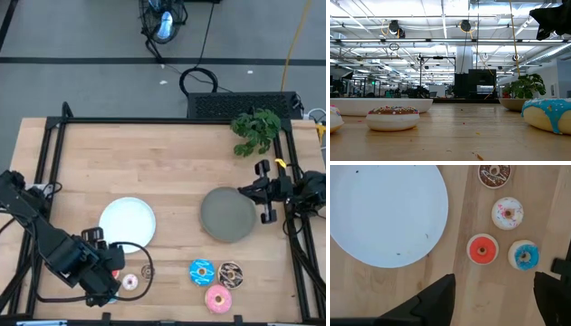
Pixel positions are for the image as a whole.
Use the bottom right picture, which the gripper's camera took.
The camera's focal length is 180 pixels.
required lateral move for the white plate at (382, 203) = left
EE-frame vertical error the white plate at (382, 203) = 2.4 cm up
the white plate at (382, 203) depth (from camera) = 27.9 cm
